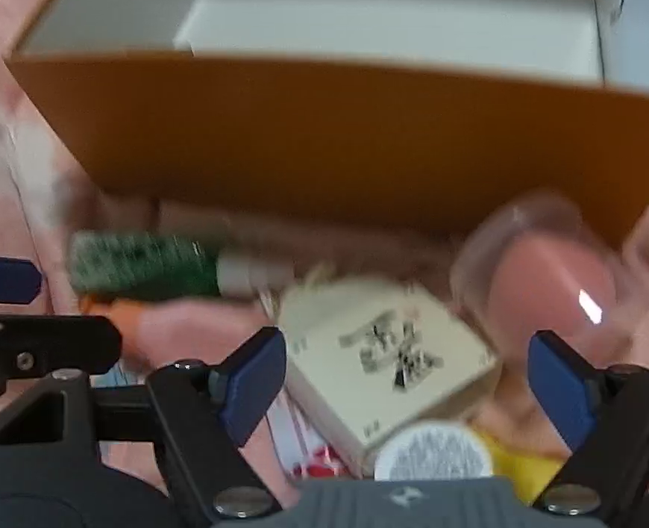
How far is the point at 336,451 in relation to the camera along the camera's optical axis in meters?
0.210

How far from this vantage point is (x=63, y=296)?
0.280 m

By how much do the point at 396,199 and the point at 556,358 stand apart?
0.152m

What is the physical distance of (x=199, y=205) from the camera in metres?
0.301

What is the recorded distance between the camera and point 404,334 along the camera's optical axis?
0.224 m

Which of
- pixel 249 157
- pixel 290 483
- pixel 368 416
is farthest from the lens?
pixel 249 157

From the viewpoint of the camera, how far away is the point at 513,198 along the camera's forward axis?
0.744 ft

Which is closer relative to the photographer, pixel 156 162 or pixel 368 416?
pixel 368 416

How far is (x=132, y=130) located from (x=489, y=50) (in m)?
0.220

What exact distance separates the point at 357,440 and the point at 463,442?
37 millimetres

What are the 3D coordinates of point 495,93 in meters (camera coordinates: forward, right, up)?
(0.174, 0.056, 0.056)

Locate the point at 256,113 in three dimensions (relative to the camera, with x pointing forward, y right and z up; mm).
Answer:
(216, -28, 59)

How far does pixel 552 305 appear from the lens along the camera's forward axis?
194 mm

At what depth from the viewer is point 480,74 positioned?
16.9cm

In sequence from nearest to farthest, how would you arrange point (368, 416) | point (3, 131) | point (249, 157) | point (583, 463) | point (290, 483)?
1. point (583, 463)
2. point (368, 416)
3. point (290, 483)
4. point (249, 157)
5. point (3, 131)

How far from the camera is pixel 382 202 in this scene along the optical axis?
255 millimetres

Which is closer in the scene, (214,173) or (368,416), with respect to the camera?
(368,416)

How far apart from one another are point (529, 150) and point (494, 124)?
0.064 ft

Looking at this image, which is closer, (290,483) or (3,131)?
(290,483)

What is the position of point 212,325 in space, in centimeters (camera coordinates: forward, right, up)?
(24.4, -5.0, -2.8)

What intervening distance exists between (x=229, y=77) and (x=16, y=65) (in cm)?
10.9

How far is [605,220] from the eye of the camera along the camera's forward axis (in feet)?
0.742

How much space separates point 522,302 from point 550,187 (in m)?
0.051
